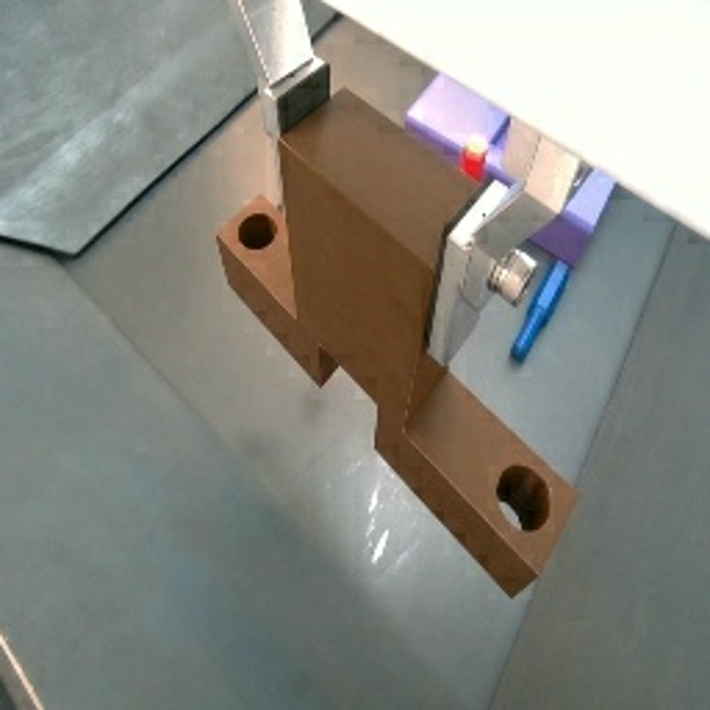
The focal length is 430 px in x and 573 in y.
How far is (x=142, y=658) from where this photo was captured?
233 mm

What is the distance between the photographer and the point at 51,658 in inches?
8.34

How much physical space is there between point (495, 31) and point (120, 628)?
0.900ft

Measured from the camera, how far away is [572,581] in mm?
332

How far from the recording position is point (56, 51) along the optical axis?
0.489 metres

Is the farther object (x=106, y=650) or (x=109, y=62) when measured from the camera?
(x=109, y=62)

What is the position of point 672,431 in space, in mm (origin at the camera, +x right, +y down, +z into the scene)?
(266, 47, 350)

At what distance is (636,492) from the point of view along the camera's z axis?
33.9cm

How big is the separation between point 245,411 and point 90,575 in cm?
18.7

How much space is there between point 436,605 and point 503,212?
318mm

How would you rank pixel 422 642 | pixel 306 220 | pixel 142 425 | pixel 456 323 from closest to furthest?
pixel 456 323
pixel 306 220
pixel 422 642
pixel 142 425

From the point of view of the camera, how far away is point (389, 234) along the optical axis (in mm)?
109

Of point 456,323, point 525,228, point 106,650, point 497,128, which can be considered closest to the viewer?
point 525,228

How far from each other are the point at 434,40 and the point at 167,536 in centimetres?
30.0

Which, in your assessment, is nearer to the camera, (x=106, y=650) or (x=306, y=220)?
(x=306, y=220)

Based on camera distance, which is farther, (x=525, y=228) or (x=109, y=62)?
(x=109, y=62)

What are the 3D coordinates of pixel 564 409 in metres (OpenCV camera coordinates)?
(0.211, 0.040, 0.418)

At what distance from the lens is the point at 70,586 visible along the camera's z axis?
241 millimetres

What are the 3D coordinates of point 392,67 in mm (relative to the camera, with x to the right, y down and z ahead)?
(67, -319, 638)

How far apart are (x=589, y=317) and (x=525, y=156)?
428mm

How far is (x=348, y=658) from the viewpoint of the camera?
0.989 feet

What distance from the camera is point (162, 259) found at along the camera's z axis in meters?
0.500

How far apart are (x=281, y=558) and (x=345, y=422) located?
0.115m
